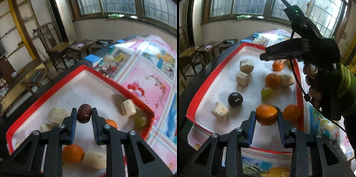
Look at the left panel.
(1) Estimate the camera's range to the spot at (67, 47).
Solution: 1174 mm
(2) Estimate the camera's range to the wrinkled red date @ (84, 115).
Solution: 109 mm
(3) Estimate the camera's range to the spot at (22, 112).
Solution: 192 mm
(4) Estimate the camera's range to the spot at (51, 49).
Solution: 1261 mm
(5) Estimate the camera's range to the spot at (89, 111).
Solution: 115 mm
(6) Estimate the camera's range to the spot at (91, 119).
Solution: 153 mm
